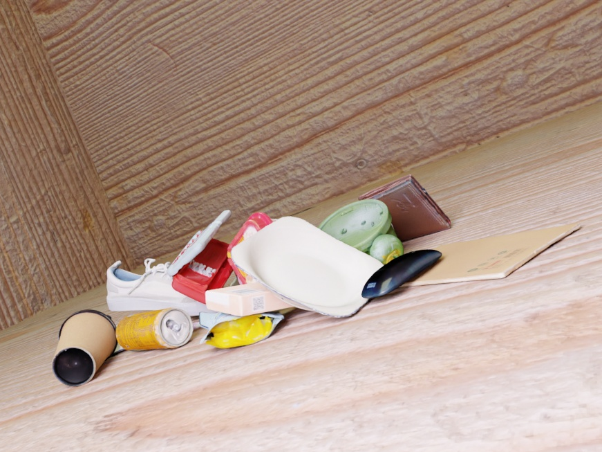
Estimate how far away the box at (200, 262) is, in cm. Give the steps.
Edge pixels: (231, 212), (172, 286)
Real size across the line of sight ~ 15.7 cm
Size in pixels = sqrt((231 - 172)**2 + (286 - 212)**2) = 95 px
Focal length ~ 630 px
Distance = focal length * real size / size in pixels = 630 * 15.7 / 95 = 104.1 cm
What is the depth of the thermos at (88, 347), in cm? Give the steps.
Edge pixels: (83, 309), (83, 384)
Real size across the line of sight ~ 11.3 cm
Size in pixels = 384 - 309 = 75 px
Distance = focal length * real size / size in pixels = 630 * 11.3 / 75 = 94.9 cm
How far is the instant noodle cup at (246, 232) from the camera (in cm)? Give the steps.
Edge pixels: (265, 213), (238, 283)
Real size across the line of sight ~ 12.2 cm
Size in pixels = sqrt((265 - 238)**2 + (283 - 213)**2) = 75 px
Distance = focal length * real size / size in pixels = 630 * 12.2 / 75 = 102.5 cm
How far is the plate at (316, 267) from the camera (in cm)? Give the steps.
Edge pixels: (249, 237), (367, 301)
Real size across the line of sight ~ 16.3 cm
Size in pixels = sqrt((367 - 249)**2 + (301 - 237)**2) = 134 px
Distance = focal length * real size / size in pixels = 630 * 16.3 / 134 = 76.6 cm
